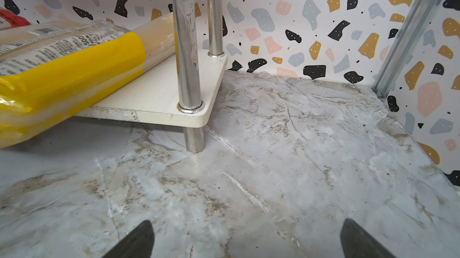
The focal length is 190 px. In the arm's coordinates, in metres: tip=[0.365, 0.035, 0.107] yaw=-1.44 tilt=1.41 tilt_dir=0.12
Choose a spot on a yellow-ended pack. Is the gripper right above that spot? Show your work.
Yellow-ended pack: pixel (47, 75)
Going straight down, the gripper lands: below the picture
Offset right in the picture ≈ -0.168 m
Offset up in the picture ≈ 0.105 m
Picture right, in the arm's axes = (cos(yaw), sin(yaw)) = (cos(-1.44), sin(-1.44)) = (0.130, -0.991)
Picture up, in the arm's axes = (-sin(yaw), cos(yaw)) = (0.991, 0.130)
Move = offset right × picture right + offset up × picture up = -0.168 × (0.130, -0.991) + 0.105 × (0.991, 0.130) = (0.082, 0.180) m
New position = tip + move = (0.365, 0.035) + (0.082, 0.180) = (0.447, 0.215) m
Length of the move = √(0.082² + 0.180²) = 0.198 m
Lined up (within 0.02 m)? 0.198 ≥ 0.02, so no
